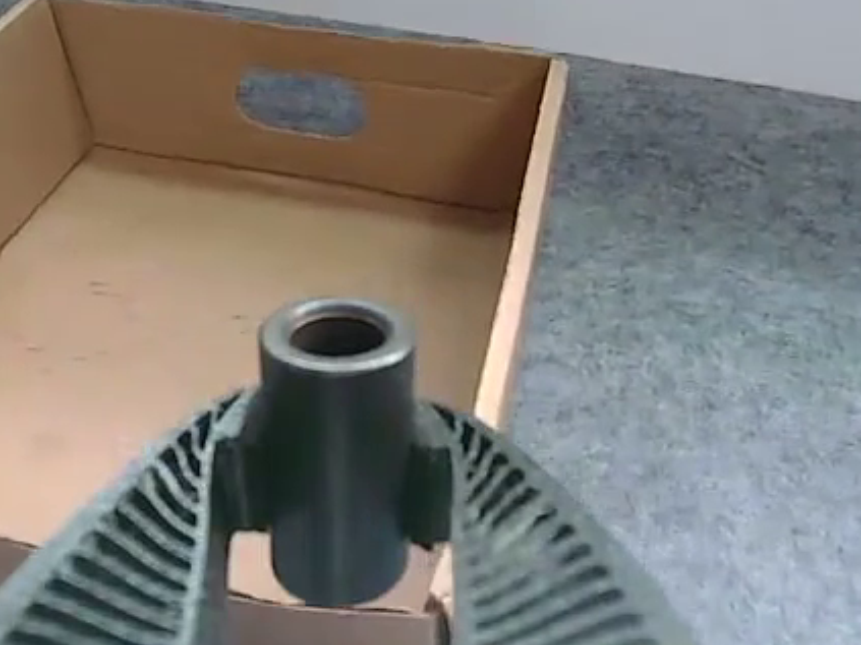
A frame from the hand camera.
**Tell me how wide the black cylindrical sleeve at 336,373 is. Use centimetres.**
1.8

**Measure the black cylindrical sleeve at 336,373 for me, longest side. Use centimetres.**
3.8

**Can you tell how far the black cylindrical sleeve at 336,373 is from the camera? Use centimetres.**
10.4

